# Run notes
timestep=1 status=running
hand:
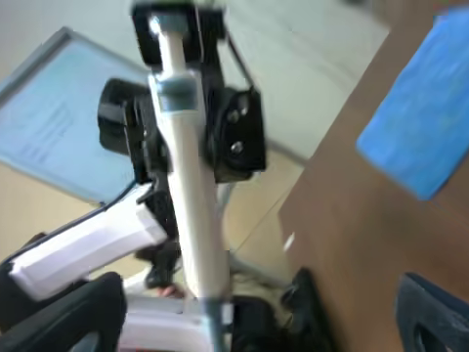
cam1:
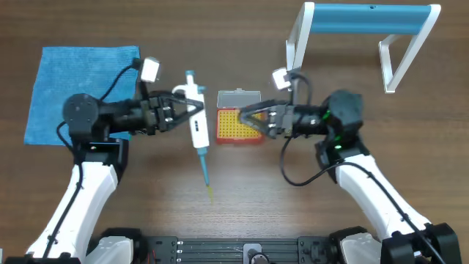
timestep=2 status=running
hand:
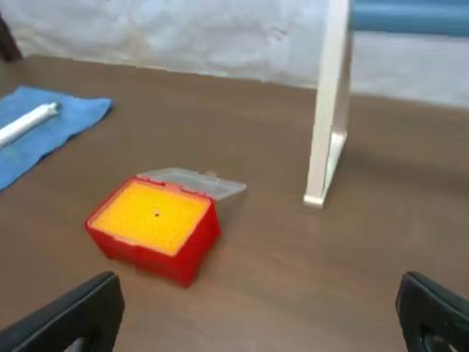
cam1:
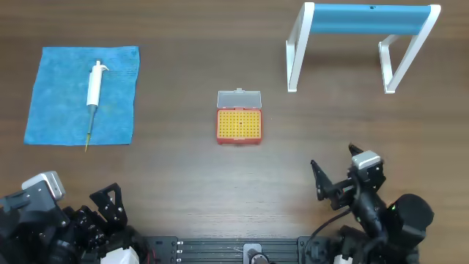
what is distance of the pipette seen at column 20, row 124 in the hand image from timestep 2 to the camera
24.8 inches
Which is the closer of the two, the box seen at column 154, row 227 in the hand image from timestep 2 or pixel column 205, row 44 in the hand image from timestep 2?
the box seen at column 154, row 227 in the hand image from timestep 2
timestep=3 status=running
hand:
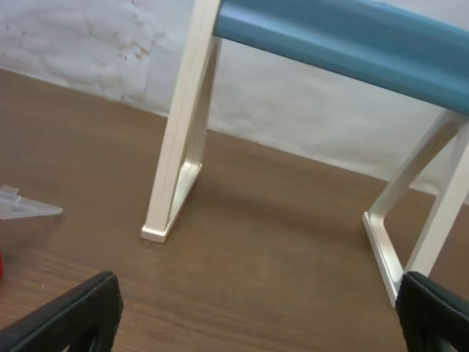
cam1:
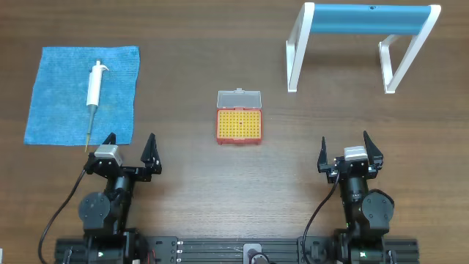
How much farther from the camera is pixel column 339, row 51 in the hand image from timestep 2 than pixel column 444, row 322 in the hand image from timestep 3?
9.7 inches
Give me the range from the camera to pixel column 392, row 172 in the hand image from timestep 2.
17.7 inches
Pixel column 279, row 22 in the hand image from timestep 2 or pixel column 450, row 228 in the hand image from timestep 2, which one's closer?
pixel column 450, row 228 in the hand image from timestep 2
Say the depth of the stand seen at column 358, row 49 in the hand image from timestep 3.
11.2 inches
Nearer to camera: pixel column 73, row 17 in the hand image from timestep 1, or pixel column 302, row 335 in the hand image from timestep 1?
pixel column 302, row 335 in the hand image from timestep 1
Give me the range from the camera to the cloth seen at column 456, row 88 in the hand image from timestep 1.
18.3 inches
